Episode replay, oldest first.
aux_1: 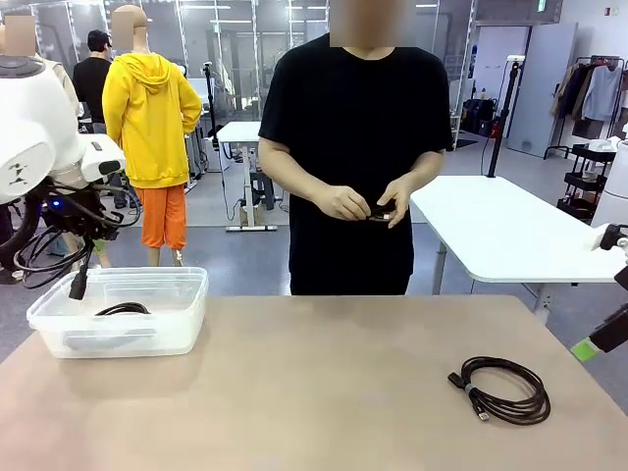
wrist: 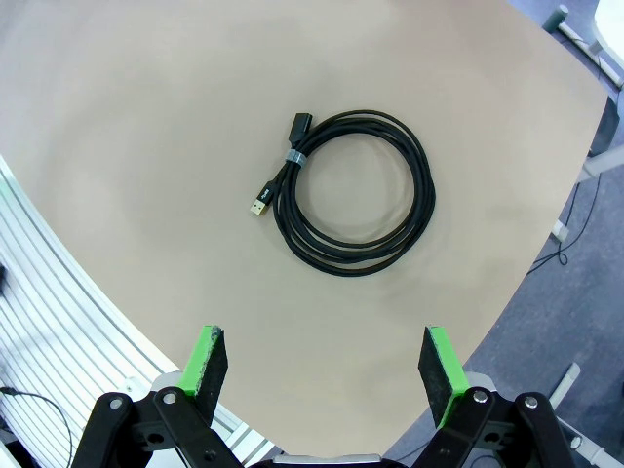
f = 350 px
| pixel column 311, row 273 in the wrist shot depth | 33.4 centimeters |
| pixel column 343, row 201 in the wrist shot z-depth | 33.6 centimeters |
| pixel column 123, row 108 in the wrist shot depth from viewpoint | 36.0 centimeters |
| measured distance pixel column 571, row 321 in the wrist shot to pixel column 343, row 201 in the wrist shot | 131.0 centimeters |
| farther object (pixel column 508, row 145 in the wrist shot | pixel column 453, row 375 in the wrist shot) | Pixel column 508, row 145 in the wrist shot |
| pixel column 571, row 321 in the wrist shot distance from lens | 110.7 centimeters |
